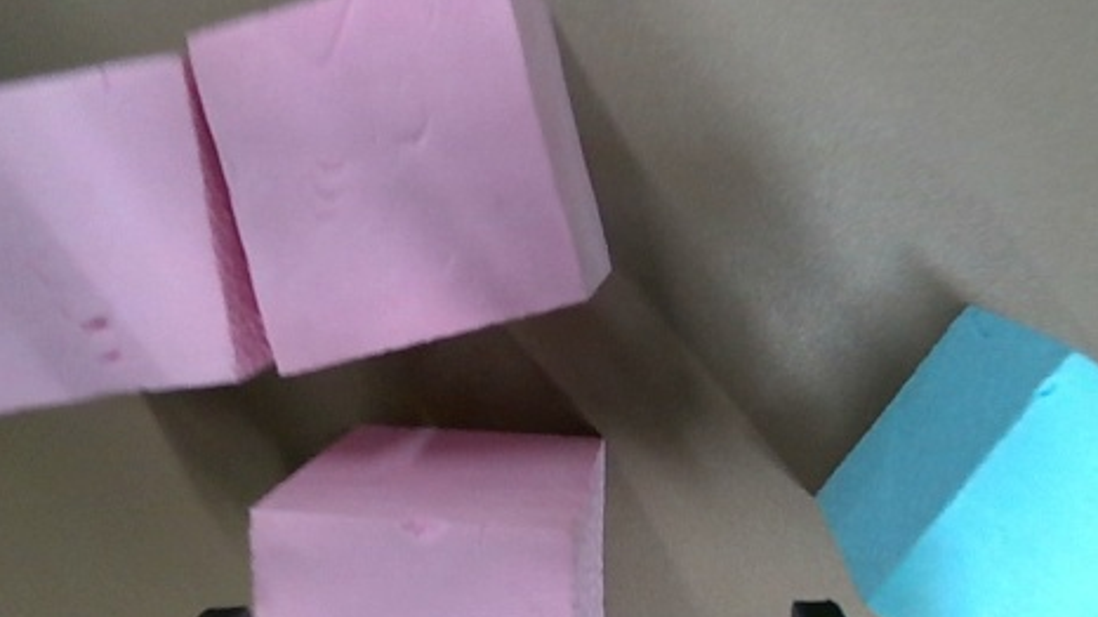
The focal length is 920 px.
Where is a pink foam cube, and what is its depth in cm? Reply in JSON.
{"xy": [57, 201], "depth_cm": 16.6}
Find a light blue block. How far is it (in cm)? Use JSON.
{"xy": [1028, 516], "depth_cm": 15.1}
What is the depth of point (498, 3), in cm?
15.1
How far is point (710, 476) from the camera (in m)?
0.216
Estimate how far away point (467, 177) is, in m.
0.155
